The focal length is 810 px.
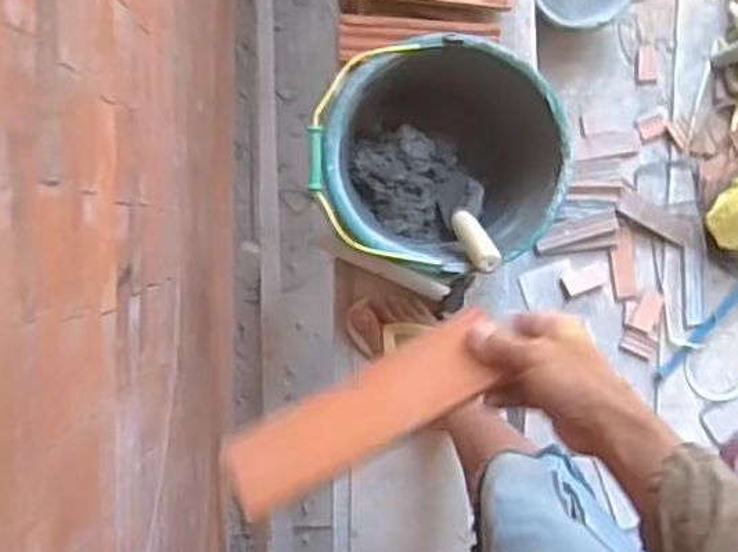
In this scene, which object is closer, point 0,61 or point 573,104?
point 0,61

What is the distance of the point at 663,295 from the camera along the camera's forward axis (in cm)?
224.2

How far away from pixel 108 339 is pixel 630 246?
164.3 centimetres

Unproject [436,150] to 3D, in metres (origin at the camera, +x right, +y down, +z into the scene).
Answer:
(0.097, -0.178, 1.151)

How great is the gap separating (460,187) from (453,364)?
602 millimetres

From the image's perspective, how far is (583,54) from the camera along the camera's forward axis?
2226mm

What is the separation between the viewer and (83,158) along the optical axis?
824 mm

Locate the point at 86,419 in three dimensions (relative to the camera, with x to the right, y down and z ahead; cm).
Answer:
(-28.9, 14.8, 84.0)

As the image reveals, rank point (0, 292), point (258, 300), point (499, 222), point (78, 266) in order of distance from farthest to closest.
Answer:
point (258, 300)
point (499, 222)
point (78, 266)
point (0, 292)

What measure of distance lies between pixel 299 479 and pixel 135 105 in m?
0.602

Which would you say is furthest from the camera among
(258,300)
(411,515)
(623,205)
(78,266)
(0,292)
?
(623,205)

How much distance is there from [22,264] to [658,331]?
1928mm

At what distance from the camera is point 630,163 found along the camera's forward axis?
2228mm

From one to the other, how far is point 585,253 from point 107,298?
1569 mm

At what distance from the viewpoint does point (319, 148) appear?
38.81 inches

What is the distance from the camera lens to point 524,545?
758mm

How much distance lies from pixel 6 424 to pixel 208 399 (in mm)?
1108

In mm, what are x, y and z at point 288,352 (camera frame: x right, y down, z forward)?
(-213, 204, 2171)

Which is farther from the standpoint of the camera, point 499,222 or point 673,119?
point 673,119

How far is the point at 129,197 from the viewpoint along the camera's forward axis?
101.0 cm

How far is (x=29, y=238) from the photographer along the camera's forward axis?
2.222 feet

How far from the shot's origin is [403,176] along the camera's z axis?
1.146 meters

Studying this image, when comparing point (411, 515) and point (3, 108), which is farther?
point (411, 515)
